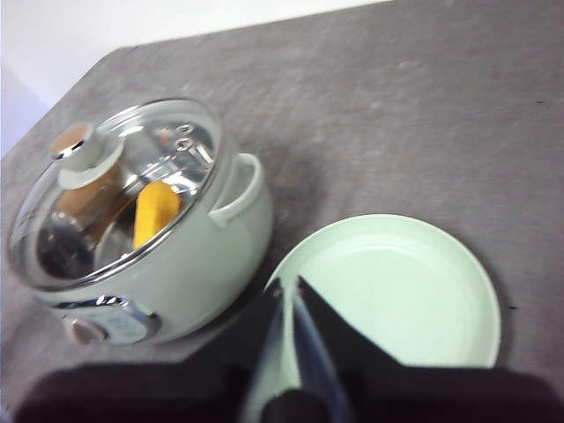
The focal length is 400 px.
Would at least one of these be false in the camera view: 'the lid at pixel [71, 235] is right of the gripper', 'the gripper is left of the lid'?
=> yes
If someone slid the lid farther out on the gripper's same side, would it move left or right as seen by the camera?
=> left
